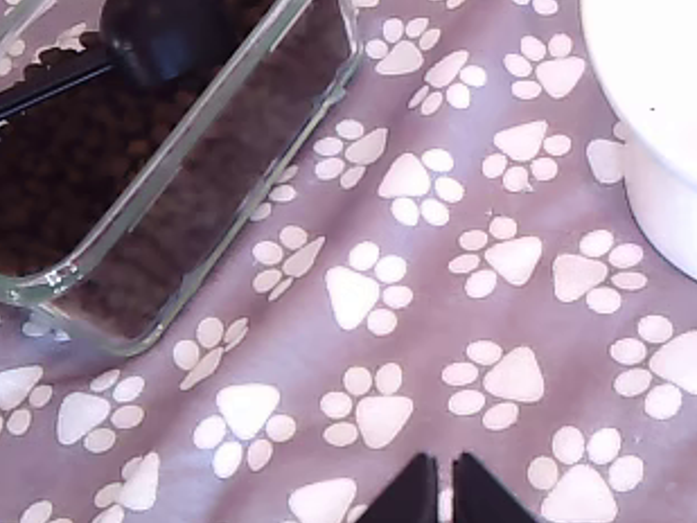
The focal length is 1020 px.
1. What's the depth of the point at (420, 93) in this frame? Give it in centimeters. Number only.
40.1
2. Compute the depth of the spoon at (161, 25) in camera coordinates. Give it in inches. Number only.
15.4
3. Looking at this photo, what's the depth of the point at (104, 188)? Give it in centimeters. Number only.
38.2
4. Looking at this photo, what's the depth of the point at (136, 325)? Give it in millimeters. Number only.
370
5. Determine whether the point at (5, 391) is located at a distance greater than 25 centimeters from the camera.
yes
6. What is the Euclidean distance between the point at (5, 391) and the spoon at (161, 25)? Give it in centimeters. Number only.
14.8
